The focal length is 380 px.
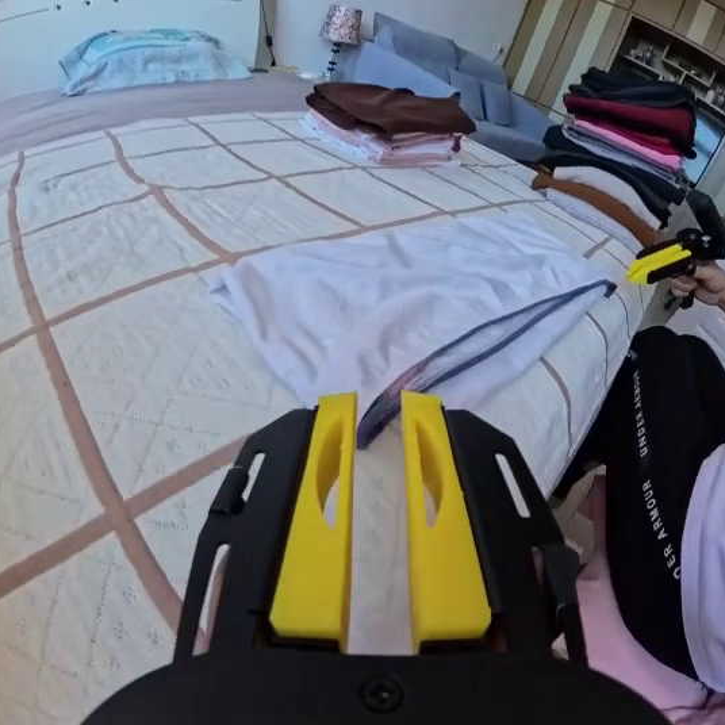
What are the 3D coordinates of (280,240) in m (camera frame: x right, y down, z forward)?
(-0.086, -0.130, 0.388)

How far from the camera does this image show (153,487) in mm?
181

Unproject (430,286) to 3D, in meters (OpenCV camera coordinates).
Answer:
(0.067, -0.076, 0.370)

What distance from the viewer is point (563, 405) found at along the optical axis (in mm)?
335

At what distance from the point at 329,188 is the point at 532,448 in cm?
44.8

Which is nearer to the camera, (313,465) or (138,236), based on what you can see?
(313,465)

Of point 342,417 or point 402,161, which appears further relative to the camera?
point 402,161

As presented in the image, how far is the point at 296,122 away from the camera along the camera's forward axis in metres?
0.829

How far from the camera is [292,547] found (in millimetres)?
72

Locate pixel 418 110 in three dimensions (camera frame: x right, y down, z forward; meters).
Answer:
(0.113, -0.524, 0.690)

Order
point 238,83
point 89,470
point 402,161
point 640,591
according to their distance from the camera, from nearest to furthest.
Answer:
point 89,470 → point 640,591 → point 402,161 → point 238,83

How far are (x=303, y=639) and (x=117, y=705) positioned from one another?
3.5cm

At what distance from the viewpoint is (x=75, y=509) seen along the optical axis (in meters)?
0.160

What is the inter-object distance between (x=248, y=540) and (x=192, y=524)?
0.128m

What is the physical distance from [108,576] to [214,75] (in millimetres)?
1810

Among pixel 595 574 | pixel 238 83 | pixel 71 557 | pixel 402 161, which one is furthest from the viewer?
pixel 238 83

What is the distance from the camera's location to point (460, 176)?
2.529 ft

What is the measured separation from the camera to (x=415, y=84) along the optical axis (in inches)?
73.49

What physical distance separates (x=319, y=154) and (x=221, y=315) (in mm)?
500

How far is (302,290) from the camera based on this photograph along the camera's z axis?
0.324 m

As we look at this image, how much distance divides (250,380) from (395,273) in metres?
0.190

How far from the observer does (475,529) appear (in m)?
0.075

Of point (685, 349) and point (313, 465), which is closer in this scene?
point (313, 465)
